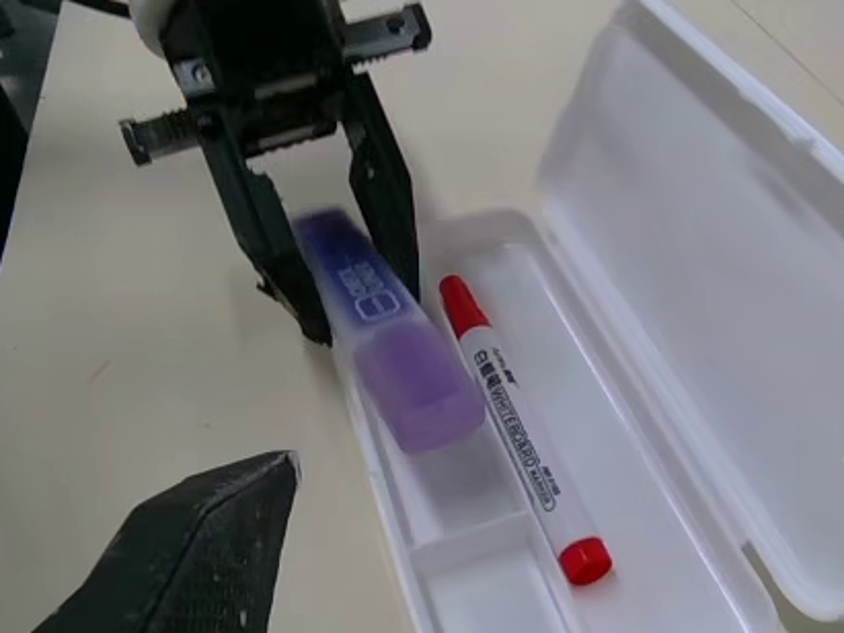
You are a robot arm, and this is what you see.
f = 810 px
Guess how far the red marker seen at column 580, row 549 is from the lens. It's 21.9 cm away.
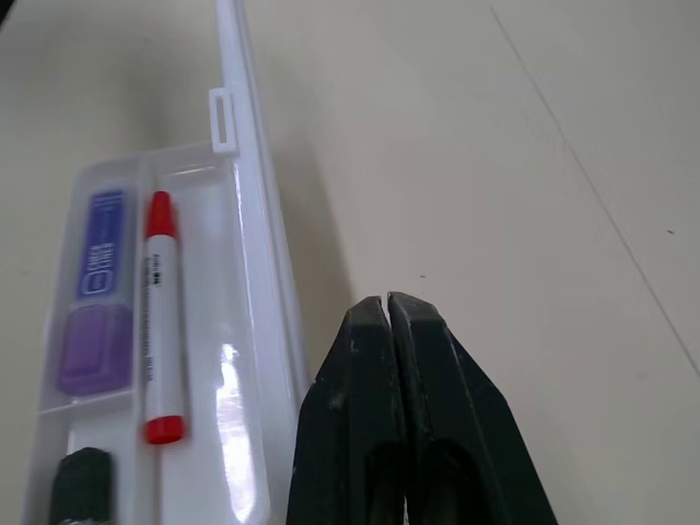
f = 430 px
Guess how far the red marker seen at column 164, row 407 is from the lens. It's 16.9 cm away.
